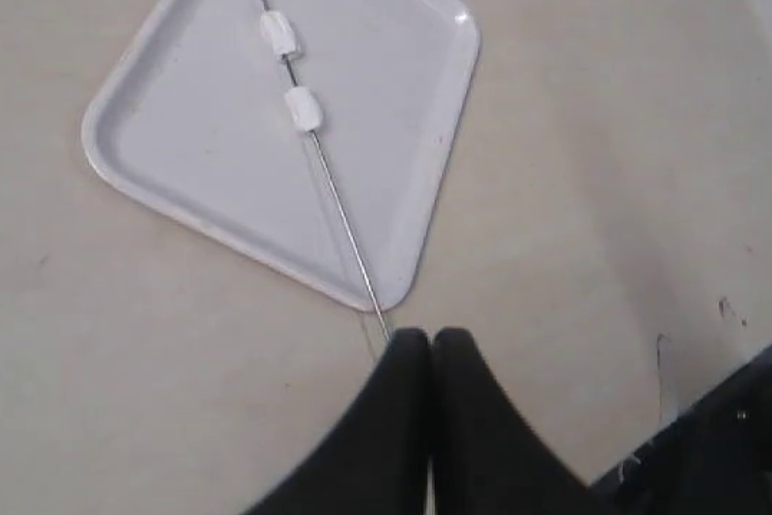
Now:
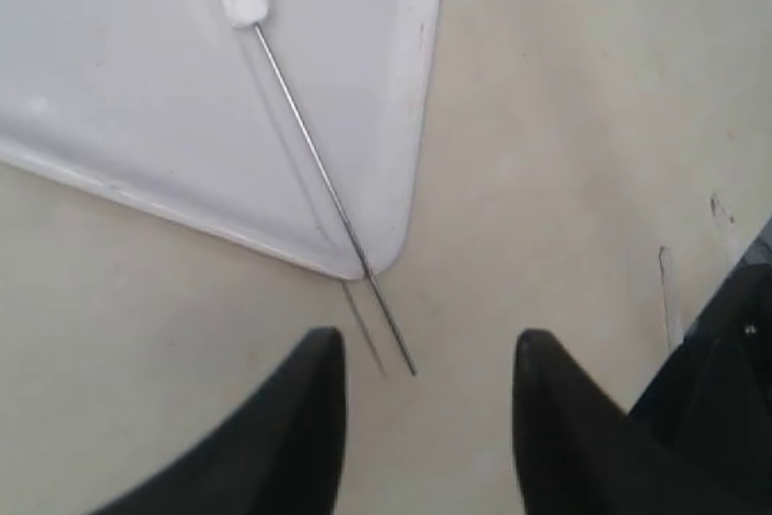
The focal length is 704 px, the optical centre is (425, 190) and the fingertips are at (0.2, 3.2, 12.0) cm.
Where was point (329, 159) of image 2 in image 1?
[356, 224]
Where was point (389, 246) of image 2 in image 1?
[396, 291]
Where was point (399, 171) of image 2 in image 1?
[410, 238]
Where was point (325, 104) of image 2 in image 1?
[359, 186]
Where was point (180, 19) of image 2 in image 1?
[262, 126]
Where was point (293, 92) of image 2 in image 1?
[334, 176]
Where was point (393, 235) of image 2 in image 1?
[400, 284]
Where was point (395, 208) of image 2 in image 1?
[403, 265]
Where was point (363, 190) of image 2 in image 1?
[381, 249]
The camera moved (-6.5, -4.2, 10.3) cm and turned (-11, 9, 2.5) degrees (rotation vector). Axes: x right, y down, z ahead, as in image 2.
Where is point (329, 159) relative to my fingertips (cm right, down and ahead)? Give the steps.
Same point in image 1: (356, 224)
Lens distortion: small
Without the rotation = (356, 224) rotated by (11, -9, -2.5) degrees = (239, 93)
Parallax in x = 239 - 329 = -90 px
Pixels from centre = 239 - 425 = -186 px
Depth = (focal length * move right - pixels from centre * move ahead) / parallax = (704 * (-6.5) - (-186) * 10.3) / (-90) = (-4576 - (-1915.8)) / (-90) = -2660.2 / (-90) = 29.6 cm
Right of the camera = (x - centre x) * depth / focal length = (329 - 425) * 29.6 / 704 = -4.0 cm
Down from the camera = (y - centre y) * depth / focal length = (159 - 190) * 29.6 / 704 = -1.3 cm
From the fingertips = (right, down, depth) - fingertips = (-4.0, -1.3, 29.6) - (0.2, 3.2, 12.0) = (-4.2, -4.5, 17.6) cm
Between the fingers? no
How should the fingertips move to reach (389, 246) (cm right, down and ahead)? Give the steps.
Same point in image 1: (396, 291)
Lens distortion: small
Without the rotation = (396, 291) rotated by (11, -9, -2.5) degrees = (286, 159)
Parallax in x = 286 - 389 = -103 px
Pixels from centre = 286 - 425 = -139 px
Depth = (focal length * move right - pixels from centre * move ahead) / parallax = (704 * (-6.5) - (-139) * 10.3) / (-103) = (-4576 - (-1431.7)) / (-103) = -3144.3 / (-103) = 30.5 cm
Right of the camera = (x - centre x) * depth / focal length = (389 - 425) * 30.5 / 704 = -1.6 cm
Down from the camera = (y - centre y) * depth / focal length = (246 - 190) * 30.5 / 704 = 2.4 cm
From the fingertips = (right, down, depth) - fingertips = (-1.6, 2.4, 30.5) - (0.2, 3.2, 12.0) = (-1.8, -0.8, 18.5) cm
Between the fingers? no
